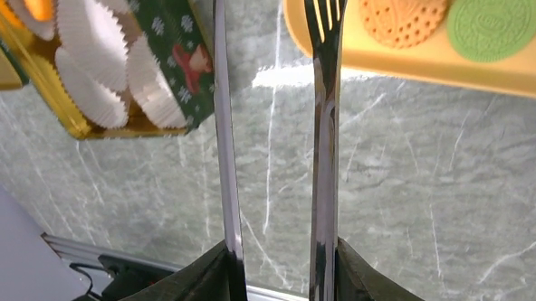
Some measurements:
How far is the green cookie at pixel (494, 20) beyond where the jaws currently end, along the gripper axis? Roughly is fine.
Answer: 11 cm
Measure the gap from the fingertips to the orange cookie at pixel (404, 7). Roughly is fine.
Answer: 15 cm
Determine the left-right offset of the green cookie at pixel (494, 20) from the fingertips. Roughly is fine.
Answer: Right 11 cm
